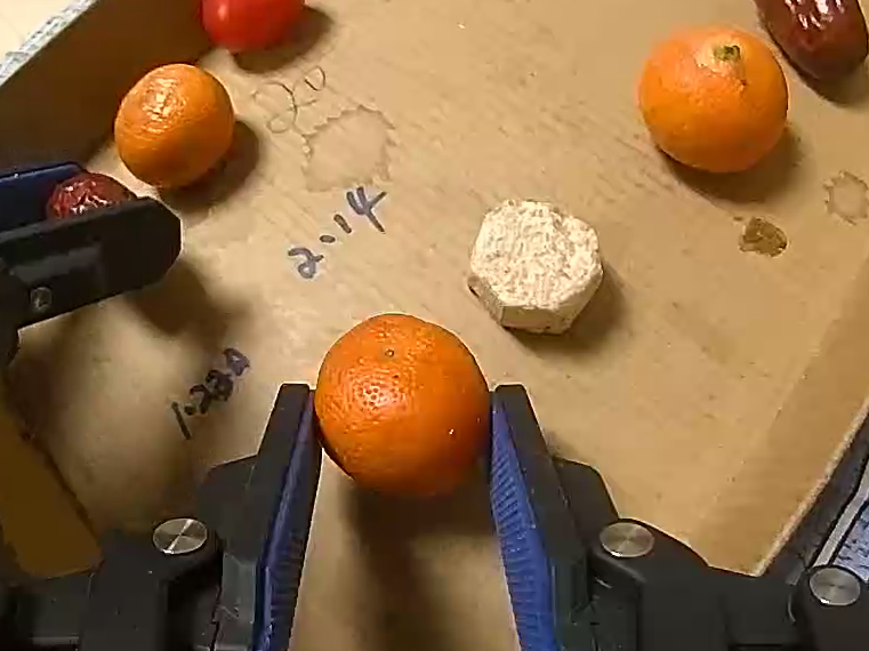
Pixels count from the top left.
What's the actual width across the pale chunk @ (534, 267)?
25 mm
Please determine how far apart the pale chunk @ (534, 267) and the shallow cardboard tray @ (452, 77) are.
71 mm
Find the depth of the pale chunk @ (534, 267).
133 mm
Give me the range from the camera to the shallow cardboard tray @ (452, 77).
185 mm
